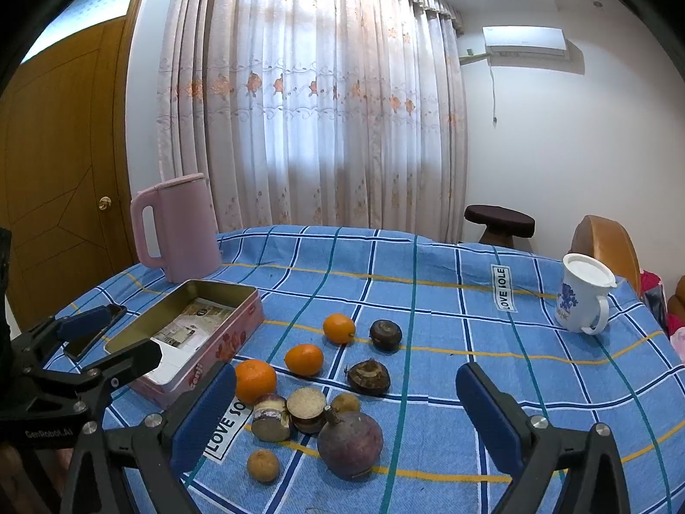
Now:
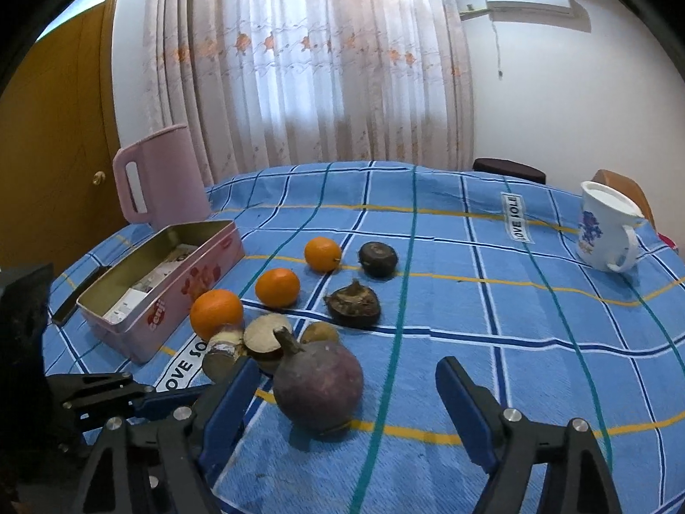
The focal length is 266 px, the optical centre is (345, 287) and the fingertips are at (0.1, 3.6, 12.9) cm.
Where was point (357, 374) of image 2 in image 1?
[380, 436]
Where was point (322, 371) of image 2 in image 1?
[358, 436]
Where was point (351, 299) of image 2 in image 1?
[368, 374]
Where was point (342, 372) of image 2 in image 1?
[371, 436]
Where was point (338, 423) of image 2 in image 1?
[364, 469]
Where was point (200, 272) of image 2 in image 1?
[230, 337]
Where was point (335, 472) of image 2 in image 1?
[363, 503]
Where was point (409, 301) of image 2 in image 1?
[411, 373]
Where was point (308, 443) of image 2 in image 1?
[342, 483]
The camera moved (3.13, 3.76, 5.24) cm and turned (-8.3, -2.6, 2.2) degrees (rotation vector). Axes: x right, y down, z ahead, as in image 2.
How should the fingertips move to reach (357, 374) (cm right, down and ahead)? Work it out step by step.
Same point in image 1: (380, 436)
Lens distortion: too large to triangulate
Depth by eye ≈ 13.0 cm
Right of the camera = (x - centre x) · depth / focal length = (357 - 345) · 13.0 / 266 = 0.6 cm
Down from the camera = (y - centre y) · depth / focal length = (374 - 287) · 13.0 / 266 = 4.3 cm
Offset = (right, down, depth) - fingertips = (0.6, 4.3, 13.0) - (0.1, 3.6, 12.9) = (0.5, 0.7, 0.1) cm
Between the fingers? yes
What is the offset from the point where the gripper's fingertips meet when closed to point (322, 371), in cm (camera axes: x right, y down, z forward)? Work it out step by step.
Same point in image 1: (358, 436)
Lens distortion: large, but it has little effect on this depth
With the camera's turn undone = (358, 436) rotated by (8.3, 2.6, -2.2) degrees = (374, 389)
Parallax in x = 374 - 322 = 52 px
Pixels from centre = 374 - 345 = 29 px
Depth = (focal length · move right - pixels from centre · move ahead) / parallax = (266 · 3.13 - 29 · 5.24) / 52 = (832.58 - 151.96) / 52 = 680.62 / 52 = 13.1 cm
Right of the camera ≈ -1.2 cm
Down from the camera ≈ 4.3 cm
Offset = (right, down, depth) - fingertips = (-1.2, 4.3, 13.1) - (0.1, 3.6, 12.9) = (-1.3, 0.7, 0.2) cm
Between the fingers? yes
